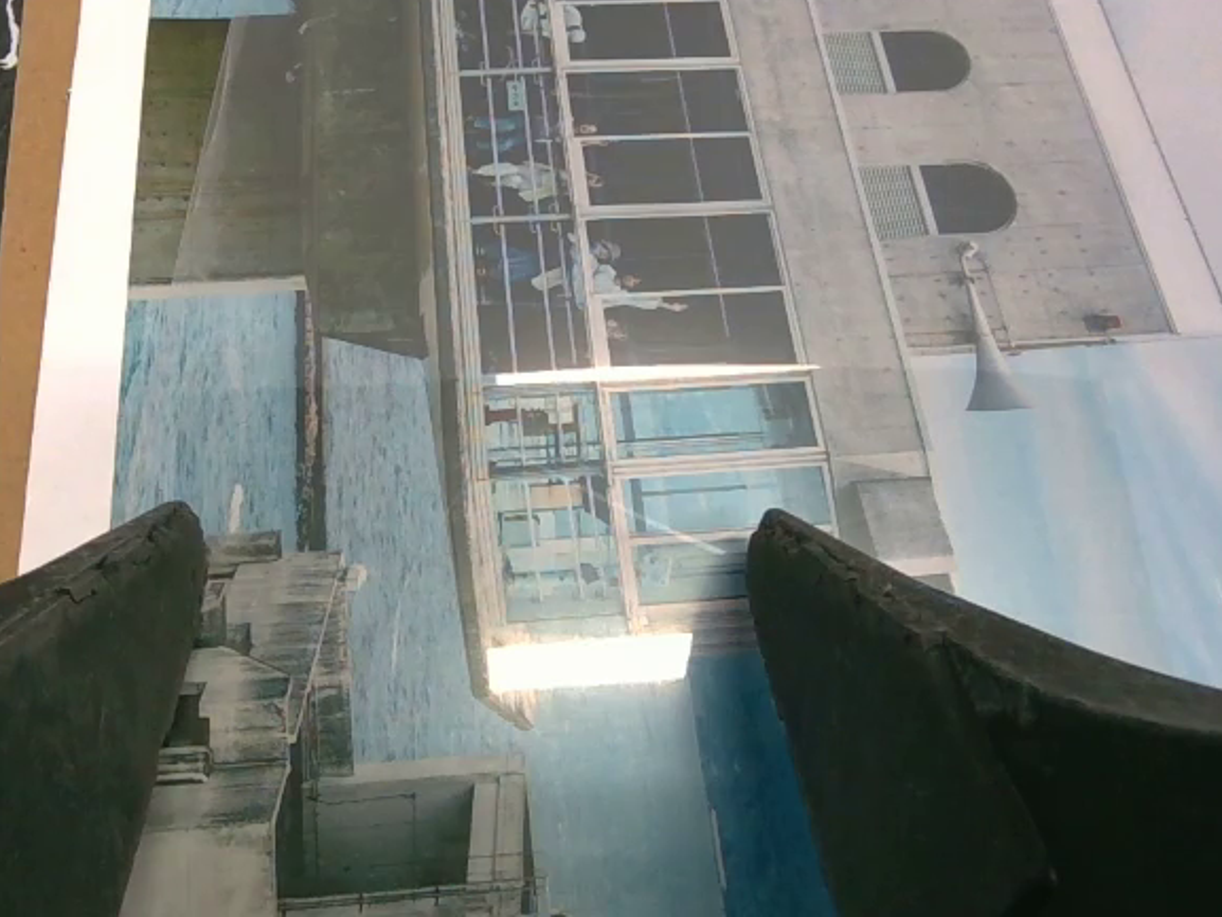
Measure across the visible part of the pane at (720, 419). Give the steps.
Actual size ≈ 3.5 cm
Opposite edges: (617, 425), (809, 414)
Size in the image = √((809 - 617)² + (425 - 414)²) = 192 px
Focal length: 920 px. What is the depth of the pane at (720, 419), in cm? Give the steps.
Distance = focal length × actual size / size in the image = 920 × 3.5 / 192 = 16.8 cm
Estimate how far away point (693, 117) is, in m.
0.189
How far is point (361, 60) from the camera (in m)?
0.193
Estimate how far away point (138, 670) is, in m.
0.121
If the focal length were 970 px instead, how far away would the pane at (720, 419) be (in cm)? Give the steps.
Distance = focal length × actual size / size in the image = 970 × 3.5 / 192 = 17.7 cm
